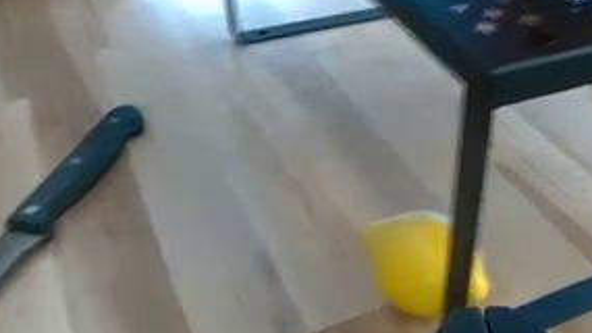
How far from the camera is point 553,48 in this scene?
0.185 m

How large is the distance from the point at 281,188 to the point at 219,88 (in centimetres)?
11.3

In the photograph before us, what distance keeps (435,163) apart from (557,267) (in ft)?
0.322

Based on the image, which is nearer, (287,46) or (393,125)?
(393,125)

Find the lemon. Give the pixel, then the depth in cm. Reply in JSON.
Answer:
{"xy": [416, 263], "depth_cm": 27.0}

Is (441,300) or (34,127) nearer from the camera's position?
(441,300)

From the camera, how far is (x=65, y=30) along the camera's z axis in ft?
1.743

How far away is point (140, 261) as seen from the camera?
328mm

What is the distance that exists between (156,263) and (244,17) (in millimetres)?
261

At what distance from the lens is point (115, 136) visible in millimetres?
397

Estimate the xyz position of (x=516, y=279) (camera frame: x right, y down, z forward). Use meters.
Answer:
(0.101, 0.052, 0.297)

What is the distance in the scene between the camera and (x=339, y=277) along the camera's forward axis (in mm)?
309

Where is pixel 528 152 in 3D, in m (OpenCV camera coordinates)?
(0.134, -0.008, 0.373)

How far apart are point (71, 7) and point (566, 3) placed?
0.440 m

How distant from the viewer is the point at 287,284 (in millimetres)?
308

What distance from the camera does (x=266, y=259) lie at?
0.322 m

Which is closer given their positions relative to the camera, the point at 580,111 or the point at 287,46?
the point at 580,111

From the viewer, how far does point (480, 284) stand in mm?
263
